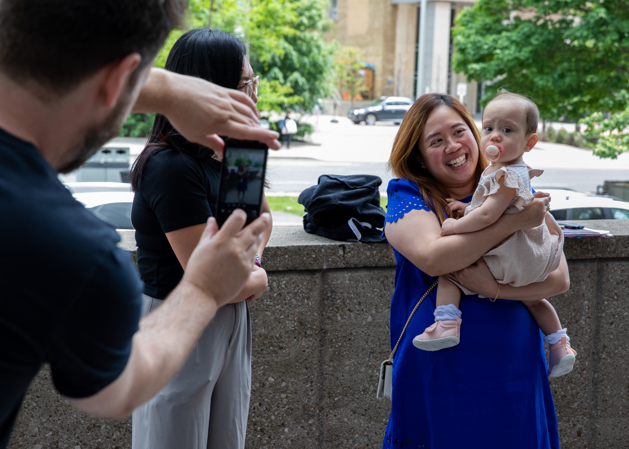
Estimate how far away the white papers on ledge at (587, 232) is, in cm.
359.2
